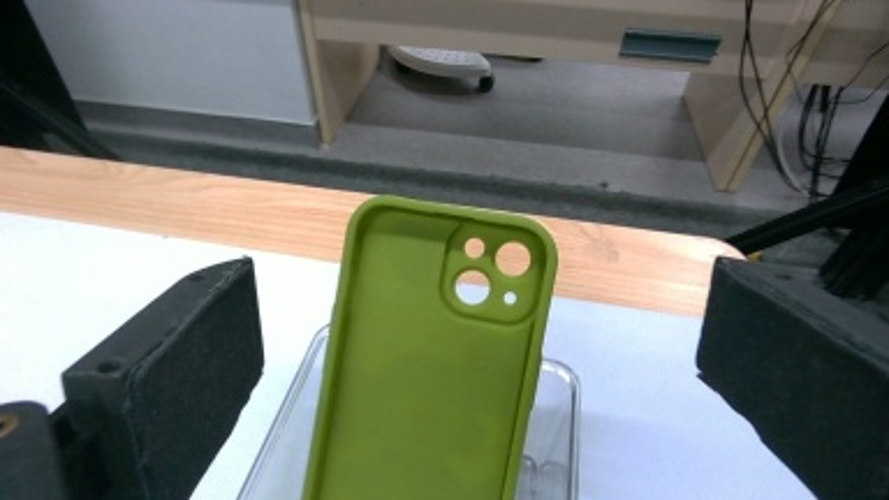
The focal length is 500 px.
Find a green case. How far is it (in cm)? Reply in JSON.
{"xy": [431, 357], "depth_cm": 19.0}
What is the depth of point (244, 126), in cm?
157.3
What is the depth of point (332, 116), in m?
1.571
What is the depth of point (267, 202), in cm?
39.6
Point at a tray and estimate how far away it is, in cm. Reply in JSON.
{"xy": [269, 498], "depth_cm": 21.7}
